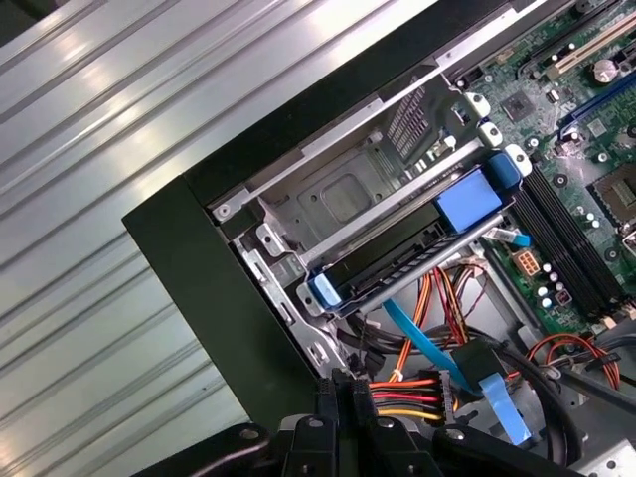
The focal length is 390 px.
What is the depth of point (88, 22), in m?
0.36
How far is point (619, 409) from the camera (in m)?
0.24
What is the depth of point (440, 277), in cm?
28.5
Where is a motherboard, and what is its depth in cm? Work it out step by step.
Location: (559, 89)
Edge pixels: (546, 21), (546, 329)
Size in pixels = 329 − 21 = 308 px
True size ≈ 26.3 cm
Distance from the camera = focal length × true size ÷ size in pixels = 390 × 26.3 ÷ 308 = 33.3 cm
